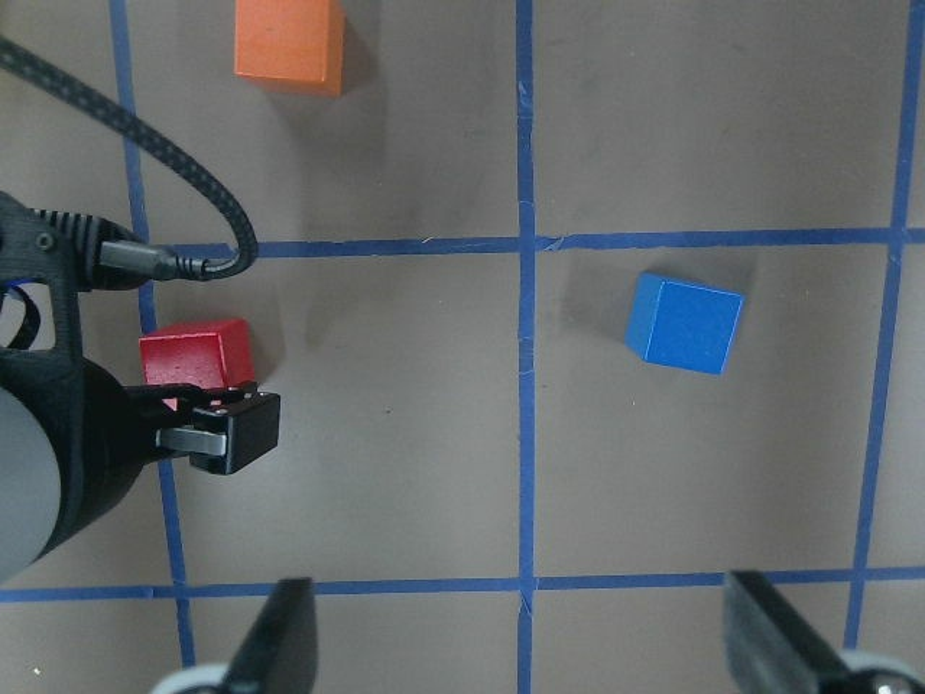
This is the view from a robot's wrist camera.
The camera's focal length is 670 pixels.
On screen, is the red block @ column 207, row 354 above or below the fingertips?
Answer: The red block @ column 207, row 354 appears above the fingertips in the image.
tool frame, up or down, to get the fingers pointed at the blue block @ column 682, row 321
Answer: You'd move up.
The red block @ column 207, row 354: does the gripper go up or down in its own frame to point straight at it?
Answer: The gripper should go up.
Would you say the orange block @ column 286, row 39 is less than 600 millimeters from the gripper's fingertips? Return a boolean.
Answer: true
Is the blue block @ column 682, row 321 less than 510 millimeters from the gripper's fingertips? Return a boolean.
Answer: true
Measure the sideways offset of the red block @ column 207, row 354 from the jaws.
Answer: Around 164 millimeters to the left.
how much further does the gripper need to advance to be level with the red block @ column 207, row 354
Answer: About 235 millimeters.
